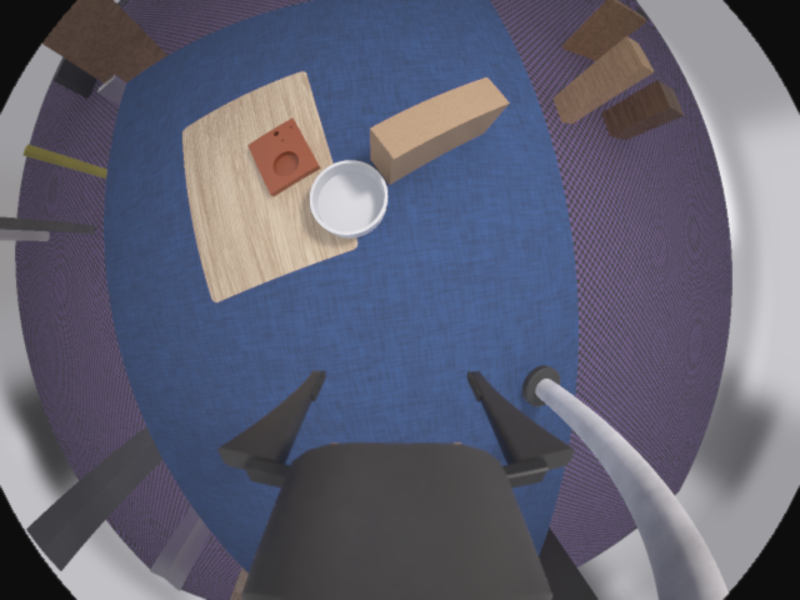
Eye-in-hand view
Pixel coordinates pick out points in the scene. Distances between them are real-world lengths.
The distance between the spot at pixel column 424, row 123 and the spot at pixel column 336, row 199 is 19.3cm.
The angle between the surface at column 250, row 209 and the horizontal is 0 degrees.
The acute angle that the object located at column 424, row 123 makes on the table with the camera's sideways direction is 34 degrees.
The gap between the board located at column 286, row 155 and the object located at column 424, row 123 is 8.9cm.
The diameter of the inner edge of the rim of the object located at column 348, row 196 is 11.3cm.
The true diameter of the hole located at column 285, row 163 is 4.9cm.
